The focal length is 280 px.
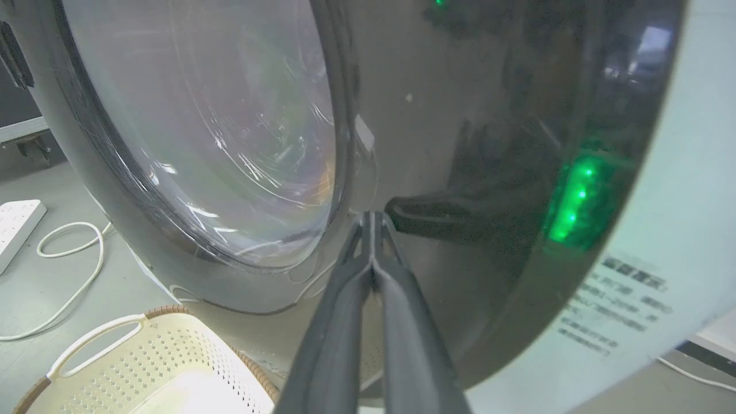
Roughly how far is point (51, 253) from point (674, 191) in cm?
96.2

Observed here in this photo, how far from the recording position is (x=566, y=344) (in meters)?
0.109

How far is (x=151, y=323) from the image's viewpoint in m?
0.369

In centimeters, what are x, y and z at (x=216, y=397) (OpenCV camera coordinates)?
(-22.9, 29.7, 42.1)

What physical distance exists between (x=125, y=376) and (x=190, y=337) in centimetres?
11.0

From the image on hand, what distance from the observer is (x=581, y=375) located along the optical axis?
0.113 meters

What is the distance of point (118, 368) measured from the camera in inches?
14.50

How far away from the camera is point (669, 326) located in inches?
3.41

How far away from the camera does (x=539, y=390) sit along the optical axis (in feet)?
0.417

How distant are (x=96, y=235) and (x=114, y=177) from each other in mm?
587

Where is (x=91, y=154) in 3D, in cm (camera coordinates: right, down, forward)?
(-25.5, -4.6, 25.2)

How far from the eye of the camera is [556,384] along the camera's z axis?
121 millimetres

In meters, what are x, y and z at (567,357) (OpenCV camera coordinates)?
(0.083, 0.063, 0.111)

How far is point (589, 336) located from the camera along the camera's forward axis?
10.1 cm

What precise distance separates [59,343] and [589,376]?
2.442 ft

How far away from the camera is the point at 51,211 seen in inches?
27.58
